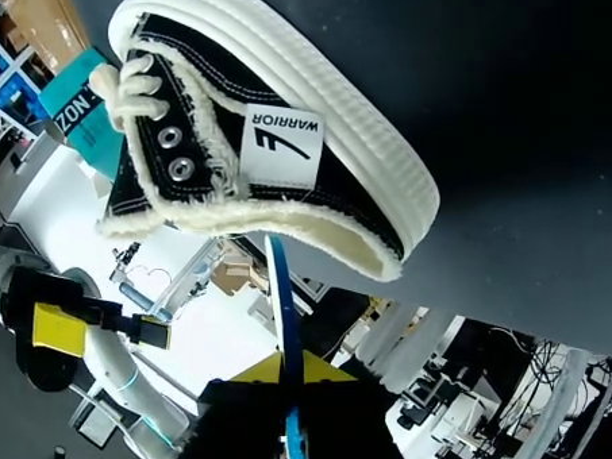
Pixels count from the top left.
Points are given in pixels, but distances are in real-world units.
Distance of the spot at (x=289, y=41) relative to the spot at (x=57, y=227)? Round it. Write numbers in words.
One hundred forty inches.
how far away is the spot at (x=237, y=342) from the camera in this shot
Round it. Write numbers in words.
One hundred twenty inches.
Tell me the distance from the viewpoint to the spot at (x=289, y=41). Round it. Write numbers in words.
Five inches.
Please tell me the depth of the spot at (x=57, y=227) as seen from the camera. Round it. Write numbers in words.
Ninety-one inches.
is the spot at (x=389, y=164) further away than 7 inches from cam
No.
When you look at this picture and think about how far things are from the camera, which would you say is nearer, the spot at (x=89, y=114) or the spot at (x=353, y=127)?
The spot at (x=353, y=127).
